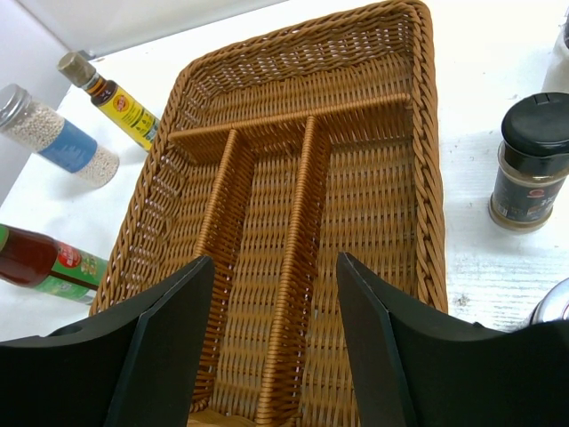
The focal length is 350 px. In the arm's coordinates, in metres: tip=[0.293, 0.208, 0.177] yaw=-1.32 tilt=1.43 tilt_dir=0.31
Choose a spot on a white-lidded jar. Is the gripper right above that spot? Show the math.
White-lidded jar: at (30, 124)
Going straight down, the gripper lands at: (360, 333)
Offset right in the picture ≈ -0.331 m
Offset up in the picture ≈ 0.247 m
Picture right, in the arm's axes = (cos(yaw), sin(yaw)) = (cos(-1.32), sin(-1.32)) = (0.248, -0.969)
Picture up, in the arm's axes = (-sin(yaw), cos(yaw)) = (0.969, 0.248)
Move = offset right × picture right + offset up × picture up = -0.331 × (0.248, -0.969) + 0.247 × (0.969, 0.248) = (0.157, 0.382) m
Goal = tip + move = (0.293, 0.208) + (0.157, 0.382) = (0.450, 0.590) m
Length of the move = √(0.157² + 0.382²) = 0.413 m
Lined up (within 0.02 m)? 0.413 ≥ 0.02, so no
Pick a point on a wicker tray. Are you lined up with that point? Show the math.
Wicker tray: at (293, 156)
Going straight down, the gripper lands at: (360, 333)
Offset right in the picture ≈ -0.046 m
Offset up in the picture ≈ 0.183 m
Picture right, in the arm's axes = (cos(yaw), sin(yaw)) = (cos(-1.32), sin(-1.32)) = (0.248, -0.969)
Picture up, in the arm's axes = (-sin(yaw), cos(yaw)) = (0.969, 0.248)
Move = offset right × picture right + offset up × picture up = -0.046 × (0.248, -0.969) + 0.183 × (0.969, 0.248) = (0.166, 0.090) m
Goal = tip + move = (0.293, 0.208) + (0.166, 0.090) = (0.459, 0.298) m
Length of the move = √(0.166² + 0.090²) = 0.189 m
Lined up (within 0.02 m)? 0.189 ≥ 0.02, so no
